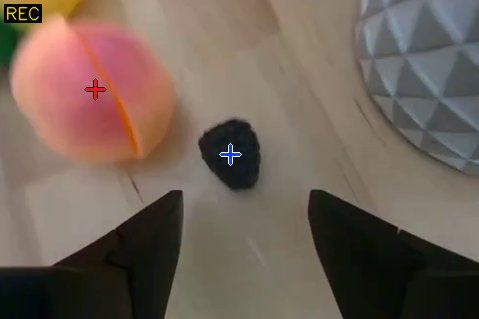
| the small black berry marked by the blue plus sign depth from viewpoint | 0.12 m |
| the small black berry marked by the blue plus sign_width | 0.02 m |
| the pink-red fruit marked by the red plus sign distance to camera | 0.10 m |
